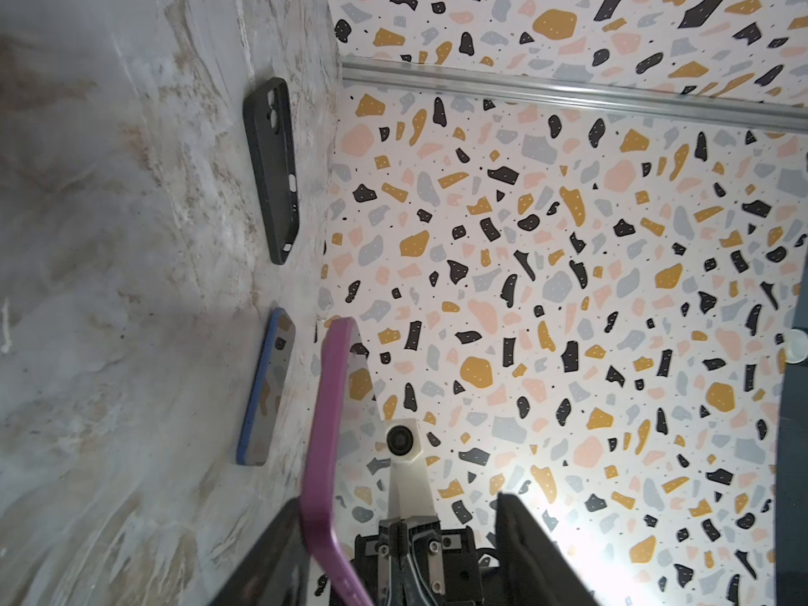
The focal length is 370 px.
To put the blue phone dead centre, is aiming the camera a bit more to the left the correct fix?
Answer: yes
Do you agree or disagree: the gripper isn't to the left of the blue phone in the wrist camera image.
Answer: agree
